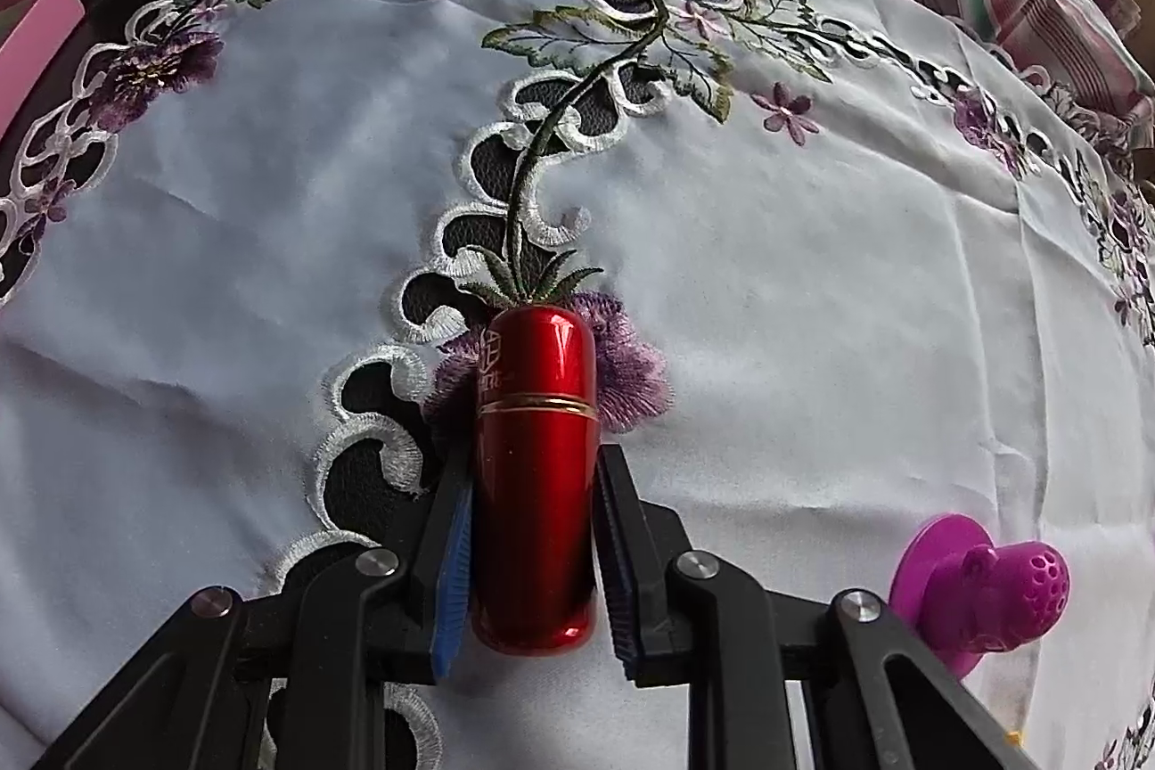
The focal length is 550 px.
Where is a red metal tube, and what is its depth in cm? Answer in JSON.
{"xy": [535, 464], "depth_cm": 10.1}
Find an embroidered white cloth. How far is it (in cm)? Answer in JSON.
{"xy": [896, 299], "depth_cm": 15.7}
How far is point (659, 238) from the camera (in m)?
0.154
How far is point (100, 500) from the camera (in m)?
0.100
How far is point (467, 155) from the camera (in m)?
0.158
